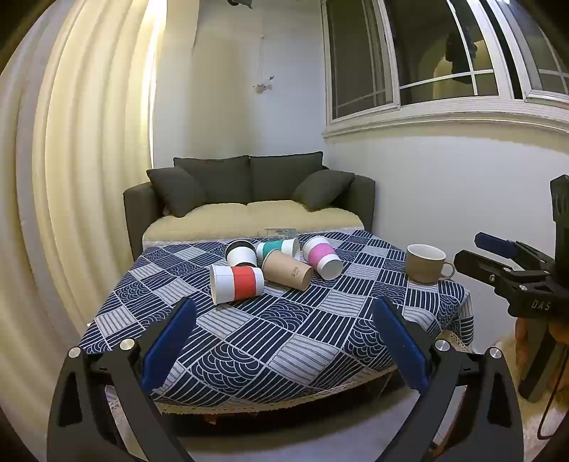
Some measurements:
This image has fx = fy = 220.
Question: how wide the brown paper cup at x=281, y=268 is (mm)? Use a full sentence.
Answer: The real width of the brown paper cup at x=281, y=268 is roughly 58mm.

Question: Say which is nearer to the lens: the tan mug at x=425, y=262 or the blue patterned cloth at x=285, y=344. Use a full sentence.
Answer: Out of the tan mug at x=425, y=262 and the blue patterned cloth at x=285, y=344, closest to the camera is the blue patterned cloth.

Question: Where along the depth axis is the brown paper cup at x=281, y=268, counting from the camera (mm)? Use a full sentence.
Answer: In this image, the depth of the brown paper cup at x=281, y=268 is roughly 423mm.

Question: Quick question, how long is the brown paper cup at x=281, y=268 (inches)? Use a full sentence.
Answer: At full length, the brown paper cup at x=281, y=268 measures close to 3.9in.

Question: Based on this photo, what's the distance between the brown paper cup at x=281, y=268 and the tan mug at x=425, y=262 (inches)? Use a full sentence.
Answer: Measured in 3D, the distance from the brown paper cup at x=281, y=268 to the tan mug at x=425, y=262 is 12.2in.

